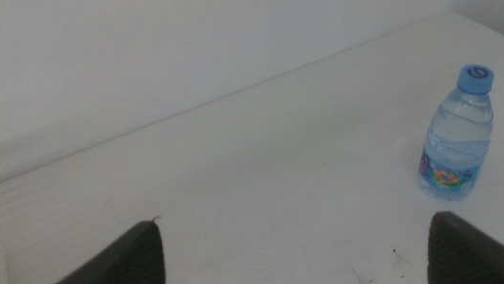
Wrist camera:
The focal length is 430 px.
What about the bottle near <459, 136>, within 200 millimetres of the jaw tips? Reply YES or NO. Answer: NO.
